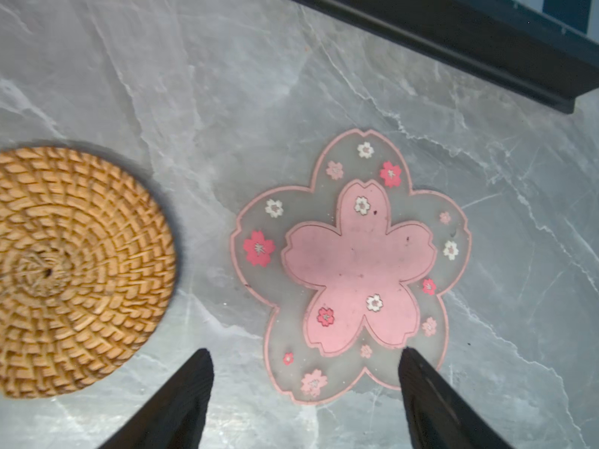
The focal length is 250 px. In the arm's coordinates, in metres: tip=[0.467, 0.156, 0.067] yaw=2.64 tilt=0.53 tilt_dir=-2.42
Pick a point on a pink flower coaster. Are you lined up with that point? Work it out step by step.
Pink flower coaster: pixel (342, 260)
Spot straight below the gripper: (284, 313)
Offset right in the picture ≈ 0.035 m
Offset up in the picture ≈ 0.027 m
Picture right, in the arm's axes = (cos(yaw), sin(yaw)) = (cos(2.64), sin(2.64)) = (-0.877, 0.481)
Picture up, in the arm's axes = (-sin(yaw), cos(yaw)) = (-0.481, -0.877)
Move = offset right × picture right + offset up × picture up = 0.035 × (-0.877, 0.481) + 0.027 × (-0.481, -0.877) = (-0.044, -0.007) m
New position = tip + move = (0.467, 0.156) + (-0.044, -0.007) = (0.423, 0.149) m
Length of the move = √((-0.044)² + (-0.007)²) = 0.045 m
Lined up (within 0.02 m)? 0.045 ≥ 0.02, so no
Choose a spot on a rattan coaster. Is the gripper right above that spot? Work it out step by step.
Rattan coaster: pixel (65, 256)
Spot straight below the gripper: (284, 313)
Offset right in the picture ≈ -0.105 m
Offset up in the picture ≈ 0.034 m
Picture right, in the arm's axes = (cos(yaw), sin(yaw)) = (cos(2.64), sin(2.64)) = (-0.877, 0.481)
Picture up, in the arm's axes = (-sin(yaw), cos(yaw)) = (-0.481, -0.877)
Move = offset right × picture right + offset up × picture up = -0.105 × (-0.877, 0.481) + 0.034 × (-0.481, -0.877) = (0.076, -0.080) m
New position = tip + move = (0.467, 0.156) + (0.076, -0.080) = (0.543, 0.076) m
Length of the move = √(0.076² + (-0.080)²) = 0.110 m
Lined up (within 0.02 m)? 0.110 ≥ 0.02, so no
